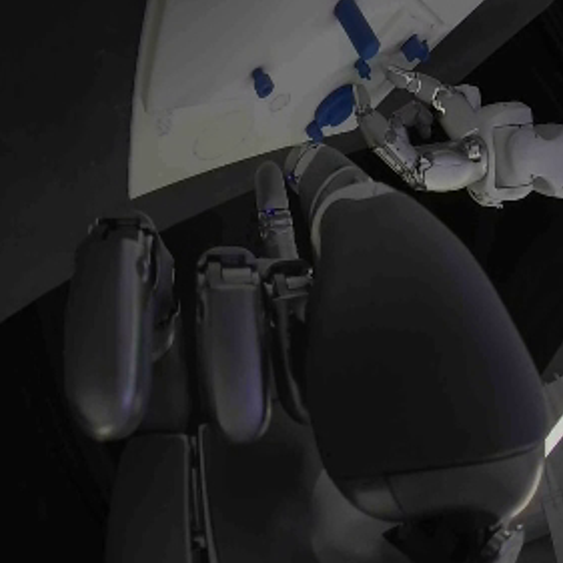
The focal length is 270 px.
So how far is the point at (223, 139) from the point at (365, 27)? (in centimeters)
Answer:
15.2 centimeters
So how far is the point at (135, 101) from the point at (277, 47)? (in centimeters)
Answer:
9.5 centimeters
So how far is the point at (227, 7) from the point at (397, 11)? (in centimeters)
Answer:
18.0 centimeters
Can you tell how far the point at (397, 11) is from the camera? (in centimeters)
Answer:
17.9 centimeters
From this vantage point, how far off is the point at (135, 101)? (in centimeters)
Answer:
14.2 centimeters
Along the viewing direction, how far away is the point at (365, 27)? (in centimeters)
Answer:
13.3 centimeters
